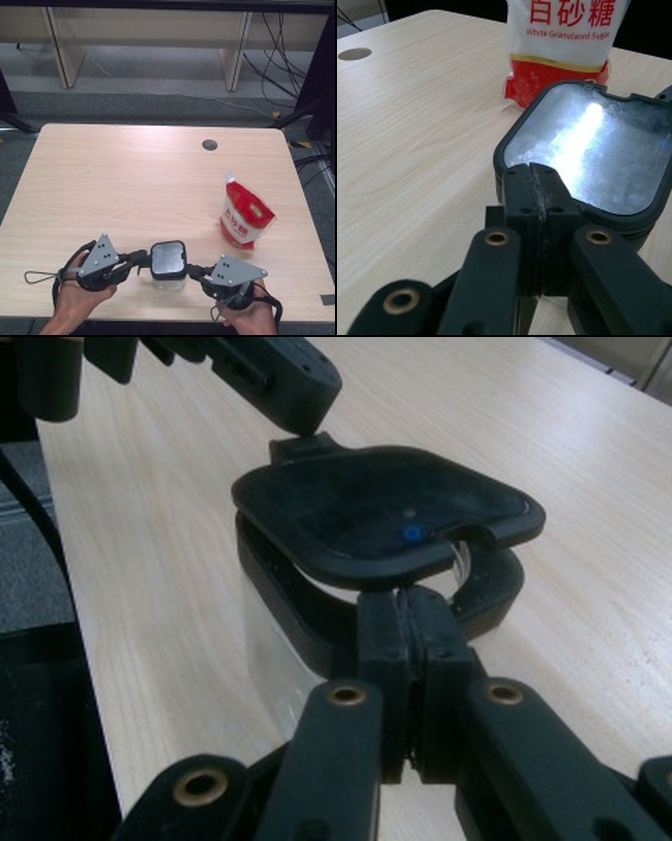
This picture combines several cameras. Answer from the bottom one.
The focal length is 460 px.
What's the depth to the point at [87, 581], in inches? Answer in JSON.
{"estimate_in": 9.0}

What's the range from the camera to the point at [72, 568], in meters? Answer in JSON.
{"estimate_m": 0.234}

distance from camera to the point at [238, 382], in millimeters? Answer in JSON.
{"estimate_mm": 156}

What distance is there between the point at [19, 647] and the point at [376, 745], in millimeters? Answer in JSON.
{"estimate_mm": 437}

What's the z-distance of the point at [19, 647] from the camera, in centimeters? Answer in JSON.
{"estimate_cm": 39.8}

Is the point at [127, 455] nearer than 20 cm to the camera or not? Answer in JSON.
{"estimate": false}

